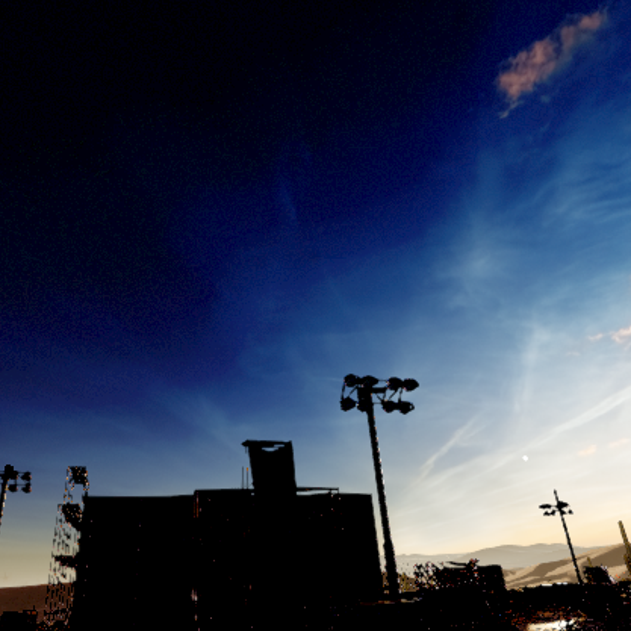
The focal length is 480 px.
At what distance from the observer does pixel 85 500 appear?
1353 inches

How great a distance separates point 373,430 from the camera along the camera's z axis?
16737 mm

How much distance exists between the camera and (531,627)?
39093 mm

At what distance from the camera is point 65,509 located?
39425mm
